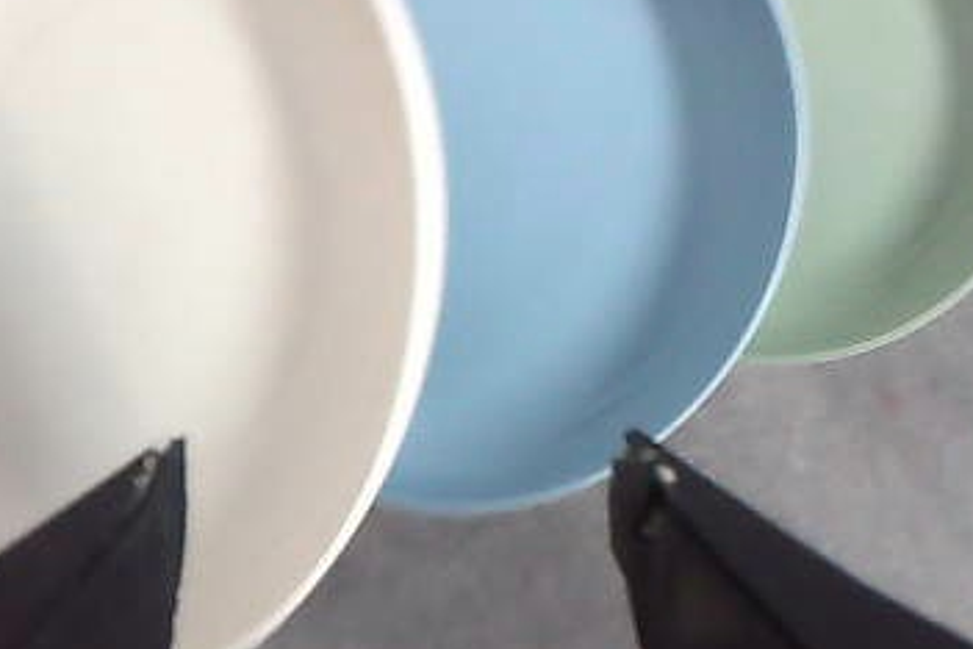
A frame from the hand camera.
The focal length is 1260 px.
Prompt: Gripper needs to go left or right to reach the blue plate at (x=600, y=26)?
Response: Right

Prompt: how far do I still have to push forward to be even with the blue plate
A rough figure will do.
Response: 0.26 m

